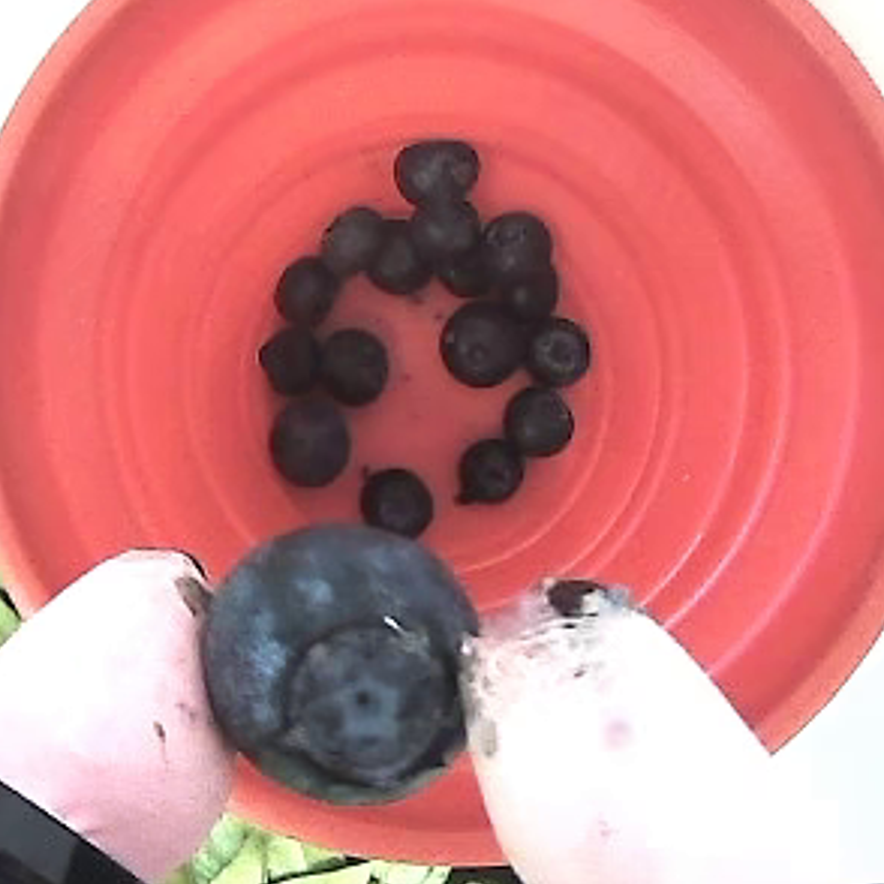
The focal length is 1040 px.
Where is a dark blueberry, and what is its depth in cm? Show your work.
Pixel: (311, 446)
Endpoints: (311, 398), (311, 485)
Apparent size = 485 − 398 = 87 px
True size ≈ 1.7 cm
Depth = focal length × true size / apparent size = 1040 × 1.7 / 87 = 20.3 cm
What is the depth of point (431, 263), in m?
0.20
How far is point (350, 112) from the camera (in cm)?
20.0
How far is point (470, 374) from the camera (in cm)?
20.8
